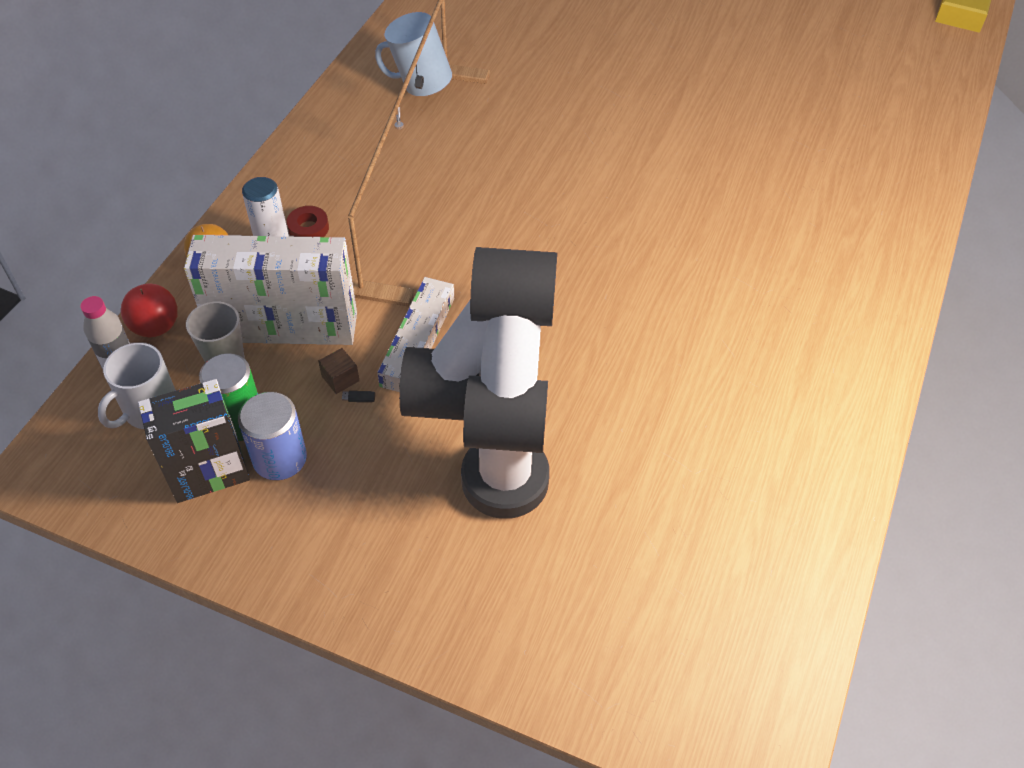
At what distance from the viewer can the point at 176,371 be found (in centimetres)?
155.0

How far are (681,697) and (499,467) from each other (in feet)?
1.168

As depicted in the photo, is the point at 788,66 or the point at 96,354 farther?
the point at 788,66

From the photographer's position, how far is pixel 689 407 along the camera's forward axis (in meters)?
1.524

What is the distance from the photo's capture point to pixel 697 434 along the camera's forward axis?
4.911 feet

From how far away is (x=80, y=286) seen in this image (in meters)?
2.852

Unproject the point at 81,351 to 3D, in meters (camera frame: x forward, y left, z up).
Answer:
(2.722, 1.102, 0.083)

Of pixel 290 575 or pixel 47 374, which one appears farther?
pixel 47 374

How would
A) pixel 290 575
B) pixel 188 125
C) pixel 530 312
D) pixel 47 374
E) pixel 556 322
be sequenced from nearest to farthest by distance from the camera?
pixel 530 312 < pixel 290 575 < pixel 556 322 < pixel 47 374 < pixel 188 125

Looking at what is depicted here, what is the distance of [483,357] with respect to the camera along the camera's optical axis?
1.287 meters

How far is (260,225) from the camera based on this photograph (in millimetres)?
1616

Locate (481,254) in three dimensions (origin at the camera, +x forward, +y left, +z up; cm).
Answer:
(125.2, 3.6, 15.2)

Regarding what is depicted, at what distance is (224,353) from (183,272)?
9.89 inches

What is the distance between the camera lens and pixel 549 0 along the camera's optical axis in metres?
2.103

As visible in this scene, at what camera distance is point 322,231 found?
170.2 centimetres

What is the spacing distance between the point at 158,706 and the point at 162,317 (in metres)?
1.014

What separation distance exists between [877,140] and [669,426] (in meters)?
0.740

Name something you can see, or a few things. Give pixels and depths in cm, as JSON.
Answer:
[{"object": "mug", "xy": [133, 372], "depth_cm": 149.6}]
